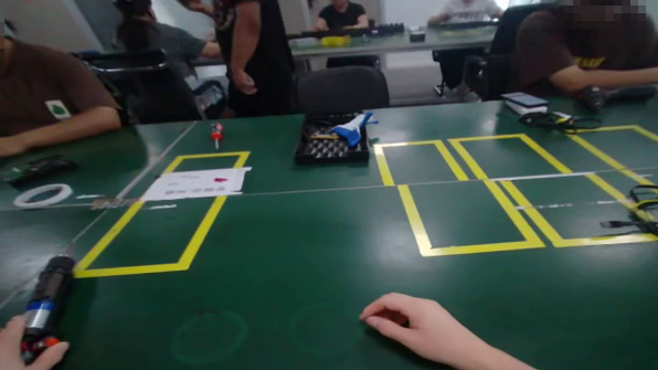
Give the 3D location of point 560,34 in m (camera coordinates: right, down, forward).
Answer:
(0.798, -0.662, 1.316)

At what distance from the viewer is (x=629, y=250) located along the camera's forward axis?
0.469 m

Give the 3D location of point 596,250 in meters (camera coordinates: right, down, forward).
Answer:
(0.403, 0.128, 0.474)

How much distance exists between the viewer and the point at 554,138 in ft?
3.113

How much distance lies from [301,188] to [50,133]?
942mm

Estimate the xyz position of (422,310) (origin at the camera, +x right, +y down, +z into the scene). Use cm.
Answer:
(9.6, 16.9, 32.3)

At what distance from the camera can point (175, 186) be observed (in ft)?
2.824

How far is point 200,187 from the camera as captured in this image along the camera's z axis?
846 mm

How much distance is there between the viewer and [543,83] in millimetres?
1356

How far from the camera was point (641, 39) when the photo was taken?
1320mm

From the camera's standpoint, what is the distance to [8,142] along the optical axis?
1.226 metres

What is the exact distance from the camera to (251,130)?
48.88 inches

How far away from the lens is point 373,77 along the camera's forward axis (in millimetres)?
1827
